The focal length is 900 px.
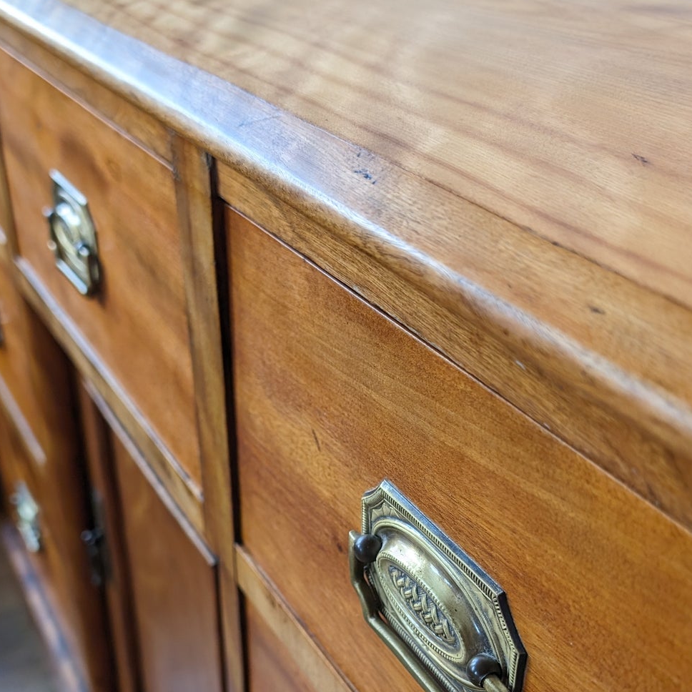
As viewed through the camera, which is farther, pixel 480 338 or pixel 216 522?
pixel 216 522

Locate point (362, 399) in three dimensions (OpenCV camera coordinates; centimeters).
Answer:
(1, 2, 33)

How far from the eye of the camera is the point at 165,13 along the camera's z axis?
0.46 m

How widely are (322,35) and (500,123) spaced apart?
13 cm

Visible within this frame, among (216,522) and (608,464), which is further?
(216,522)

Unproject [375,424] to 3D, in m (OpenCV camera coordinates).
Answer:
(0.01, 0.03, 0.33)

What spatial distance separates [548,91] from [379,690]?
0.84 ft

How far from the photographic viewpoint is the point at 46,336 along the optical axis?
2.61 feet

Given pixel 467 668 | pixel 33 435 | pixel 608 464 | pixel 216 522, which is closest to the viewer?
pixel 608 464

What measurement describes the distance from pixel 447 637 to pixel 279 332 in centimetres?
14

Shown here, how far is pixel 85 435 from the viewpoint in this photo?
0.82 meters

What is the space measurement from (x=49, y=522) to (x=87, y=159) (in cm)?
57

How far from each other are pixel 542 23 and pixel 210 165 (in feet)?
0.57

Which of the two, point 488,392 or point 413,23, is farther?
point 413,23

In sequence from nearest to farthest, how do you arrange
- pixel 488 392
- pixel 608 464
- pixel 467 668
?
pixel 608 464
pixel 488 392
pixel 467 668

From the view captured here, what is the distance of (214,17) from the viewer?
17.5 inches

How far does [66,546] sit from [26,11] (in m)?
0.58

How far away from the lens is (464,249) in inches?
9.5

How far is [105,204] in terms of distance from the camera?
1.78 feet

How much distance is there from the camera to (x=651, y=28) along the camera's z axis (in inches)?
16.4

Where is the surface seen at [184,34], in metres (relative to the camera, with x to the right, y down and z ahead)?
(-0.08, -0.15, 0.42)

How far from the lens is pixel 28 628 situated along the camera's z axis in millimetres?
1315

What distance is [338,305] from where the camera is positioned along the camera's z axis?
0.33 metres
